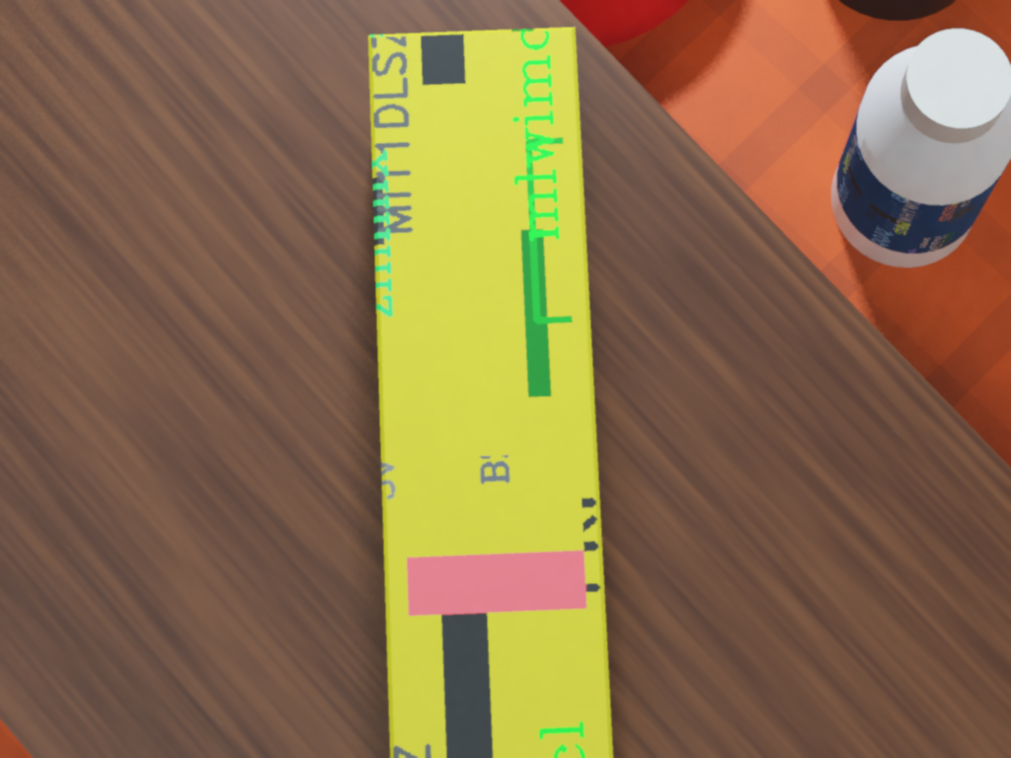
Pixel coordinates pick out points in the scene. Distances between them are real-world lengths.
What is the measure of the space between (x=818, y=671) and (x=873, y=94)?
26.3 centimetres

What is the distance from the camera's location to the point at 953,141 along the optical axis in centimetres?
74.8

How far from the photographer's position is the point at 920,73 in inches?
29.17

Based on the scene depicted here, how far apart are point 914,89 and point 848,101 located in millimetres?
113

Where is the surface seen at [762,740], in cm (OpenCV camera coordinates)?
(5.4, 7.6, 55.1)

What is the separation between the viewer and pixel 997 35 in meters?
0.86

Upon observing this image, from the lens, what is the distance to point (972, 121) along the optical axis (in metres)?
0.74

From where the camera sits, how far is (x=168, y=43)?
1.937 feet

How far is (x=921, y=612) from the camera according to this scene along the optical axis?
0.56 meters

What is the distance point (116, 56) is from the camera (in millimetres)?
590

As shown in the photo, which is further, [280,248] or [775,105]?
[775,105]

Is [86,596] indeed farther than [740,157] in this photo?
No

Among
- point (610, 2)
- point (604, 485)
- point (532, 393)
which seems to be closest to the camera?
point (532, 393)

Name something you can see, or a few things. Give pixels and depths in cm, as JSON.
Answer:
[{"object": "bottle", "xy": [925, 149], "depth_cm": 75.5}]

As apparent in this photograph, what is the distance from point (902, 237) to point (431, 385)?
1.031 ft

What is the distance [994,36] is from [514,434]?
38.7 centimetres

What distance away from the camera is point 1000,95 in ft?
2.42

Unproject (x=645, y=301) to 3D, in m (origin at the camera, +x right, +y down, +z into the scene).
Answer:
(0.031, -0.017, 0.575)
